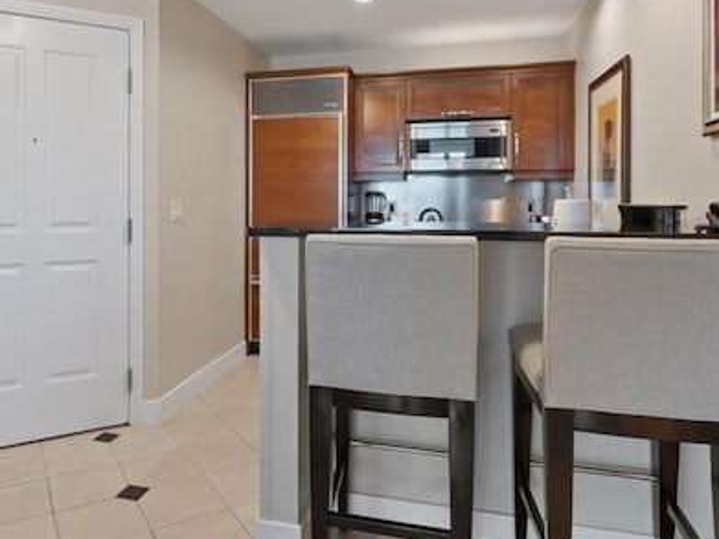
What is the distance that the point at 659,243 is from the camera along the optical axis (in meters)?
1.23

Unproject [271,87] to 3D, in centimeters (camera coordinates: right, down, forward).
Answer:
(-68, -138, 404)

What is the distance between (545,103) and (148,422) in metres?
3.39

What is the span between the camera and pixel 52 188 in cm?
249

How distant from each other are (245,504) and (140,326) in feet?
3.72

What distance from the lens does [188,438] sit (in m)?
2.70

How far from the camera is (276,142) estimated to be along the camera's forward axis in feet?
13.3

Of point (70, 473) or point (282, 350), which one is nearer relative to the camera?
point (282, 350)

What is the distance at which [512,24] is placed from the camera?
3875 millimetres

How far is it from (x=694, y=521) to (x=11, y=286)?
109 inches

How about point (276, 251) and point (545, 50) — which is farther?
point (545, 50)

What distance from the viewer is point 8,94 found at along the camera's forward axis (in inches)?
92.0

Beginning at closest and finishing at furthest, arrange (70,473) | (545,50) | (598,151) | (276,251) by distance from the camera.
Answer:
(276,251), (70,473), (598,151), (545,50)

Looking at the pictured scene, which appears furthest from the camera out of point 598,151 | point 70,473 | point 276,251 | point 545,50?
point 545,50

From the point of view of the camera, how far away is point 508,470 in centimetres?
193

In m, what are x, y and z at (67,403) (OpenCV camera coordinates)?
(-1.45, 0.66, 2.65)

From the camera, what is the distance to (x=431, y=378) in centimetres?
143

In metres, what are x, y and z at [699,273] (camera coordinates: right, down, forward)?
(0.69, 0.00, 1.24)

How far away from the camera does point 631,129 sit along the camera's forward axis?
272cm

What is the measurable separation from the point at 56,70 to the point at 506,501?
2.62 m

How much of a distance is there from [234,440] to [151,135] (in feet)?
5.24

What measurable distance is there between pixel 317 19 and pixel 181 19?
1.01 m

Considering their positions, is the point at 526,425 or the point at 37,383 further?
the point at 37,383
